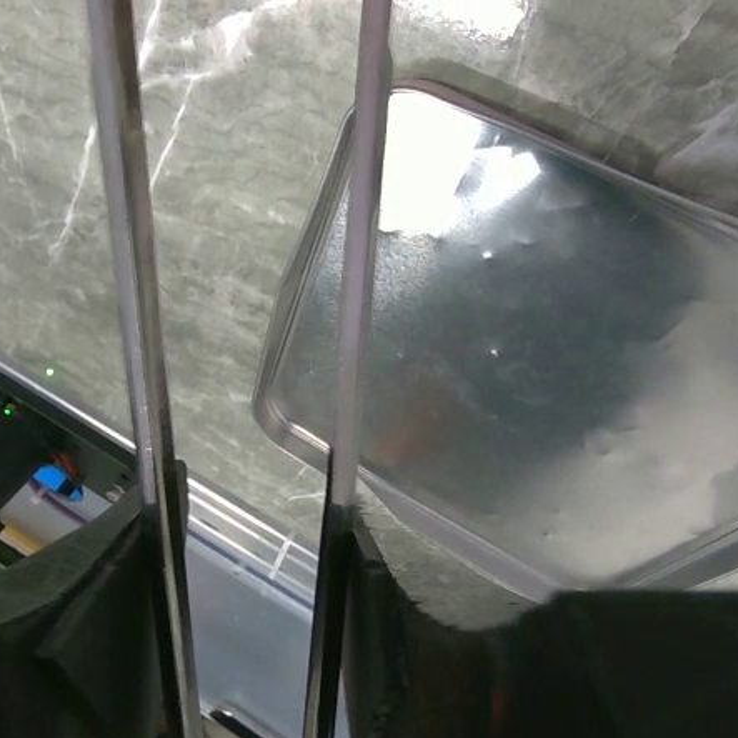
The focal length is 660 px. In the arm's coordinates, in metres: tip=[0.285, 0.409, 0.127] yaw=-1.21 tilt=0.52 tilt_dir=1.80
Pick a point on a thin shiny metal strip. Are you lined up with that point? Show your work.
Thin shiny metal strip: at (112, 42)
Spot straight below the gripper: (428, 243)
Gap right in the image ≈ -0.014 m
Gap up in the image ≈ 0.092 m
Image right, in the arm's axes = (cos(yaw), sin(yaw)) = (cos(-1.21), sin(-1.21)) = (0.353, -0.936)
Image up, in the arm's axes = (-sin(yaw), cos(yaw)) = (0.936, 0.353)
Move = gap right × image right + gap up × image up = -0.014 × (0.353, -0.936) + 0.092 × (0.936, 0.353) = (0.081, 0.046) m
New position = tip + move = (0.285, 0.409) + (0.081, 0.046) = (0.366, 0.455) m
Distance to move = √(0.081² + 0.046²) = 0.093 m
Lined up (within 0.02 m)? 0.093 ≥ 0.02, so no
